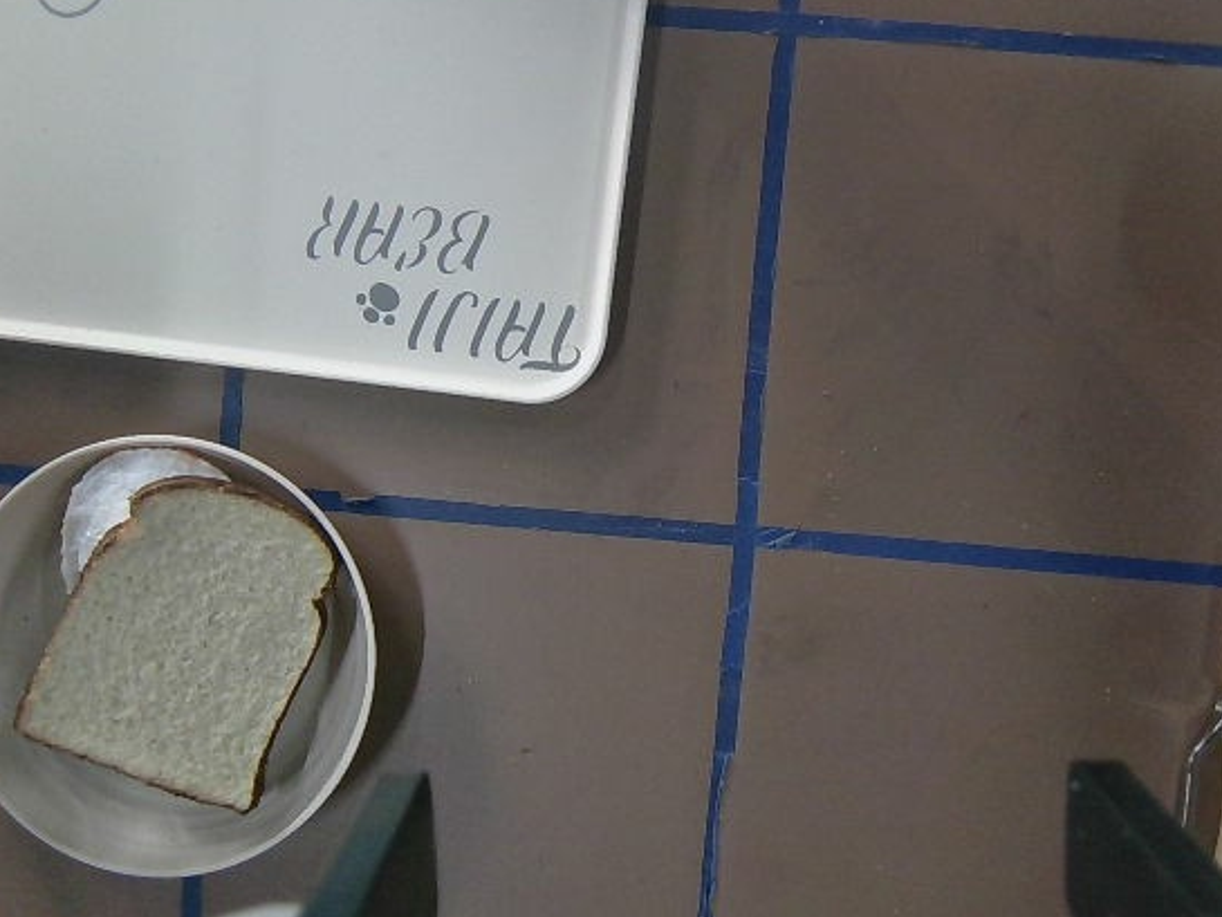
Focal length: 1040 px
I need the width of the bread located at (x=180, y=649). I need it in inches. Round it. 4
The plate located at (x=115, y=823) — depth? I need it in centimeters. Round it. 48
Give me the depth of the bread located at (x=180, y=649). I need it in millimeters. 464
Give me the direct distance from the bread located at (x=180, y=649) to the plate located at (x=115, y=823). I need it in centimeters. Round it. 9
